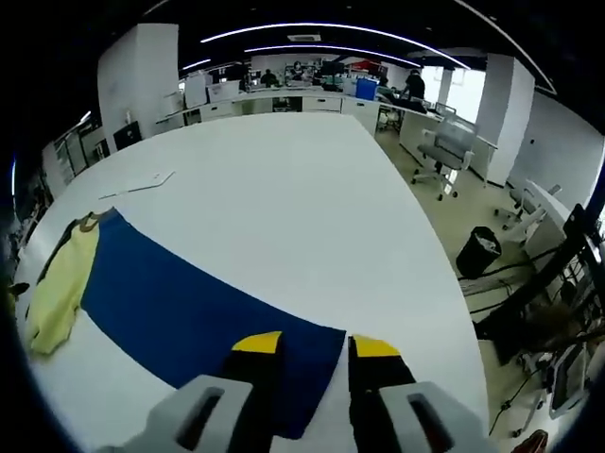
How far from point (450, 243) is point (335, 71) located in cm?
507.9

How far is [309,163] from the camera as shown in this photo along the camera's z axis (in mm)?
299

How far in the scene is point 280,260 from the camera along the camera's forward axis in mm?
168

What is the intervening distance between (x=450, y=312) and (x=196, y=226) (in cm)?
26.7

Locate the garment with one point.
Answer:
(57, 283)

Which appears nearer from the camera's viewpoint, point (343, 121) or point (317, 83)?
point (343, 121)

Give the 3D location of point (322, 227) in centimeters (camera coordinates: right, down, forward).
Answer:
(0.9, -1.3, 19.7)

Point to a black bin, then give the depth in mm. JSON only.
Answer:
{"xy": [480, 250], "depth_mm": 940}

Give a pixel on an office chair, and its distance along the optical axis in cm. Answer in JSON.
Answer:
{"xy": [443, 151], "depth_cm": 168.8}

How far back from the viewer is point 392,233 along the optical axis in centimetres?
19.5

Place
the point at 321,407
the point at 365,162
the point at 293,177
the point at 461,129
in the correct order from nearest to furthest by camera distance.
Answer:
the point at 321,407 < the point at 293,177 < the point at 365,162 < the point at 461,129

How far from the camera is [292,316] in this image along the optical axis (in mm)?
132

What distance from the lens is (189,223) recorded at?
199mm

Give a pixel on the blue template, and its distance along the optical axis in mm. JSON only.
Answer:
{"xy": [198, 307], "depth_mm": 131}

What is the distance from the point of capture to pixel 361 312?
137mm

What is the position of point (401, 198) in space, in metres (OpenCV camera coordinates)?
(0.116, -0.056, 0.240)

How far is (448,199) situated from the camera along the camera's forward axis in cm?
172.6

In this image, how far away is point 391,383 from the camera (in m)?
0.06

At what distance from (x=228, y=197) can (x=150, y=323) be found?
0.568ft

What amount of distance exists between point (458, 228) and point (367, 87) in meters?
1.68

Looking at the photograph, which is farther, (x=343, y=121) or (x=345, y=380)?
(x=343, y=121)
